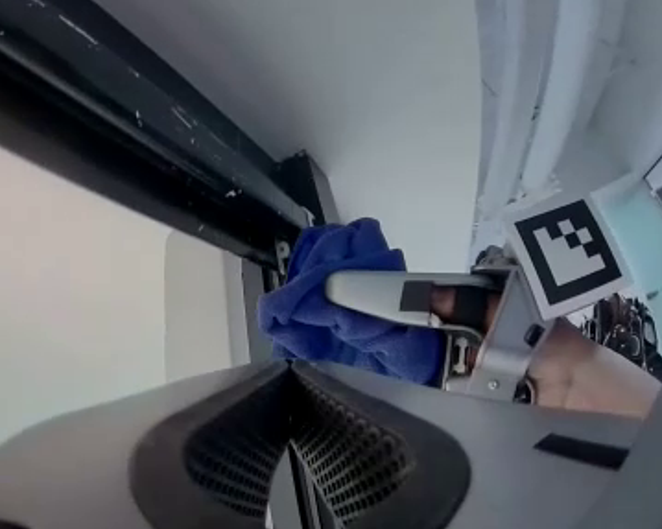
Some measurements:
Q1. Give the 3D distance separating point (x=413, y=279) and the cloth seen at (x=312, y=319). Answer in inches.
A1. The distance is about 2.9 inches.

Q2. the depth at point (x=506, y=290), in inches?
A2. Point (x=506, y=290) sits about 6.0 inches away.

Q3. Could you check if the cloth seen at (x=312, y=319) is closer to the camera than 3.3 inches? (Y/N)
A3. N.

